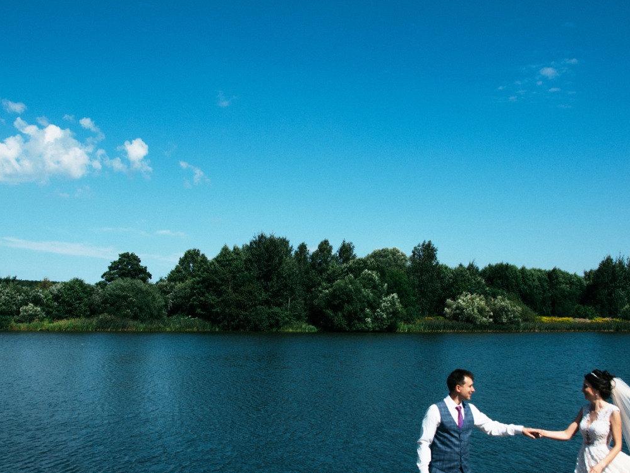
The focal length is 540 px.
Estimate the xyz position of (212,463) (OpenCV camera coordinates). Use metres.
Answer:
(-2.56, 5.69, 13.01)

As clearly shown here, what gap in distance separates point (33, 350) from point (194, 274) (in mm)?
32329

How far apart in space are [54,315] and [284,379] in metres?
46.6

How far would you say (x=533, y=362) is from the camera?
34.1 metres

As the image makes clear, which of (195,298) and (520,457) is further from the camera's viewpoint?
(195,298)

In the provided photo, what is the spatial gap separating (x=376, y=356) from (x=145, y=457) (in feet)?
80.8

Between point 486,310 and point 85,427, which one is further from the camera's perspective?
point 486,310

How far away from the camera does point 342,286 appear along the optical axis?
6093 centimetres

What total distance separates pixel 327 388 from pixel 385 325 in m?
38.4

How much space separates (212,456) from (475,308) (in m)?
58.1

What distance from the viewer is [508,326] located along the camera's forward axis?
2602 inches

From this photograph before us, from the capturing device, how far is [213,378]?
2614 centimetres

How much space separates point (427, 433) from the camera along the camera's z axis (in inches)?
201

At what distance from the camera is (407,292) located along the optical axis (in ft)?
215

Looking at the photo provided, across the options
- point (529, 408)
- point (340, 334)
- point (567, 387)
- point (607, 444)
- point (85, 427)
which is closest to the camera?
point (607, 444)

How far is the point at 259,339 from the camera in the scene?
50.4m

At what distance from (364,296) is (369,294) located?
666 mm

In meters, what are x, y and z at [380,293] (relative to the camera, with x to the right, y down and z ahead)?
(7.63, 6.88, 62.38)

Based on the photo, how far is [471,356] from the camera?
36.9 meters

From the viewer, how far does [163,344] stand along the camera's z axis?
44.3m

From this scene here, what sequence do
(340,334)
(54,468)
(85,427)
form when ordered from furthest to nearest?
(340,334), (85,427), (54,468)

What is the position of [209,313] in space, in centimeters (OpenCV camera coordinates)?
(-1271, 944, 6417)

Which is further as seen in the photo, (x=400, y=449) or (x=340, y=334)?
(x=340, y=334)
